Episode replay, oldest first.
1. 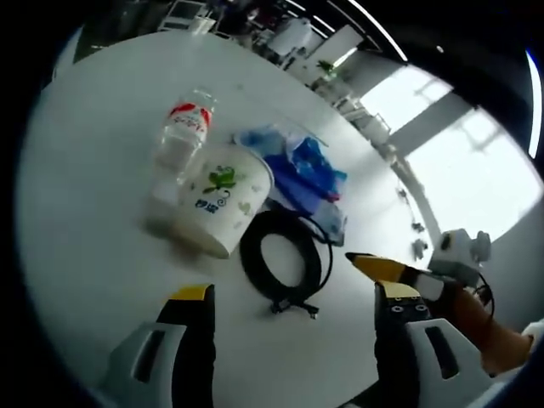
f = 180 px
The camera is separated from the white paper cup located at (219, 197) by 120 millimetres.
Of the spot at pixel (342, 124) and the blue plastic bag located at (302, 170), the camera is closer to the blue plastic bag located at (302, 170).
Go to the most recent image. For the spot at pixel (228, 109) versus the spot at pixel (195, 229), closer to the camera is the spot at pixel (195, 229).
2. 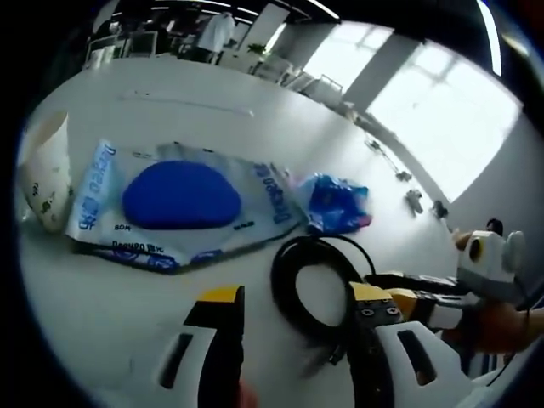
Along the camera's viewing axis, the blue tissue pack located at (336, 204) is 248 millimetres out.
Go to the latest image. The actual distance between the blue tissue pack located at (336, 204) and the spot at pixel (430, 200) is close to 1453 millimetres.
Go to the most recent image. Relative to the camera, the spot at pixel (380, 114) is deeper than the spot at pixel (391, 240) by 1759 millimetres.
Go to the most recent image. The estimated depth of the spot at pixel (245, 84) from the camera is 517 millimetres.
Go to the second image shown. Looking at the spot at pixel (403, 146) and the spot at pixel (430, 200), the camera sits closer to the spot at pixel (430, 200).
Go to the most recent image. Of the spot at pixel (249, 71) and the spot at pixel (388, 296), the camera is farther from the spot at pixel (249, 71).
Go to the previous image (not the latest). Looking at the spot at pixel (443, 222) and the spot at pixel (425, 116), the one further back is the spot at pixel (425, 116).
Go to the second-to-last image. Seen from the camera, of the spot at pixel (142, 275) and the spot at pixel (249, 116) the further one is the spot at pixel (249, 116).
